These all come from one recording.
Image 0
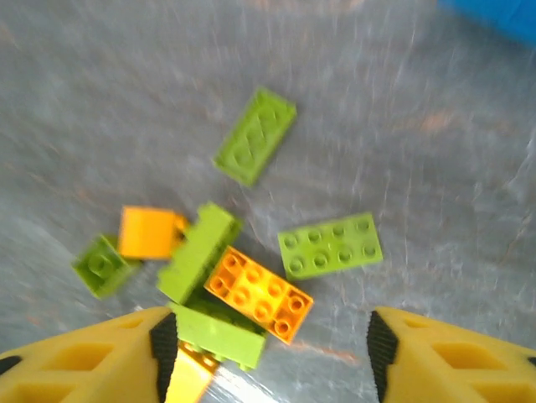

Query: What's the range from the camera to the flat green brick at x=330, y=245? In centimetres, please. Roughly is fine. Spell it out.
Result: Twenty-one centimetres.
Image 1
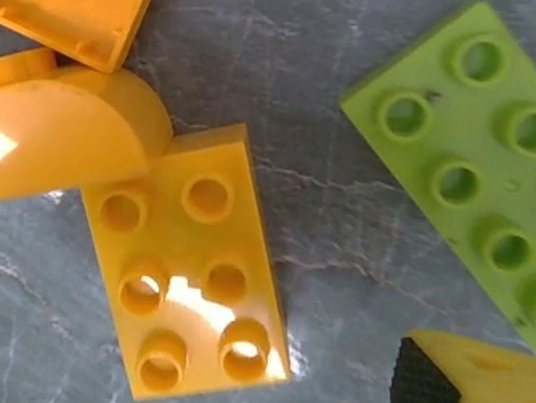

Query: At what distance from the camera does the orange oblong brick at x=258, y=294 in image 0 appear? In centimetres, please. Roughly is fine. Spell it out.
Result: Twenty-one centimetres.
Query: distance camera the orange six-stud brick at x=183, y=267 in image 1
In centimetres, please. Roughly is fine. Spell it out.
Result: Twelve centimetres.
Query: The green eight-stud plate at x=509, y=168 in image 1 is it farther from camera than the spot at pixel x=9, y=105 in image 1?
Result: Yep.
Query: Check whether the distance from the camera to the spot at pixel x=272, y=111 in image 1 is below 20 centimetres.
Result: Yep.
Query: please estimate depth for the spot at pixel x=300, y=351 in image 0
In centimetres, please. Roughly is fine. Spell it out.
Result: Twenty-two centimetres.
